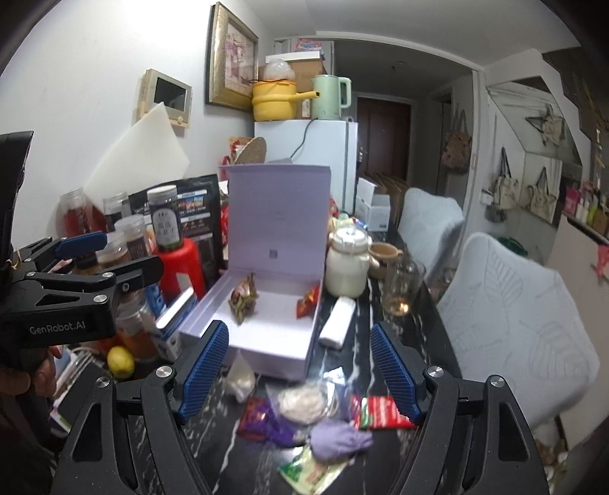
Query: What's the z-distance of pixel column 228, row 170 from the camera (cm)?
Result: 46.1cm.
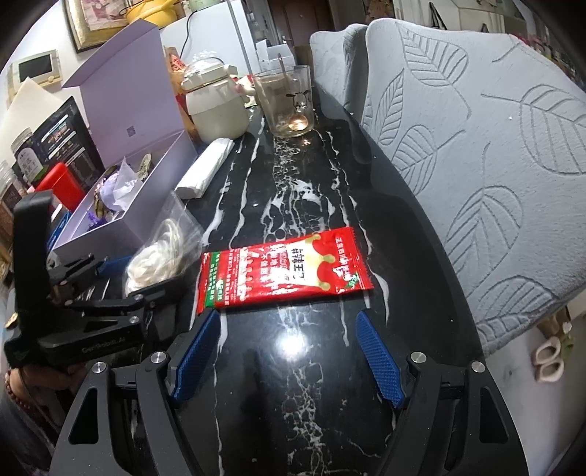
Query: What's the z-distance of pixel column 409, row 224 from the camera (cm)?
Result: 18.1cm.
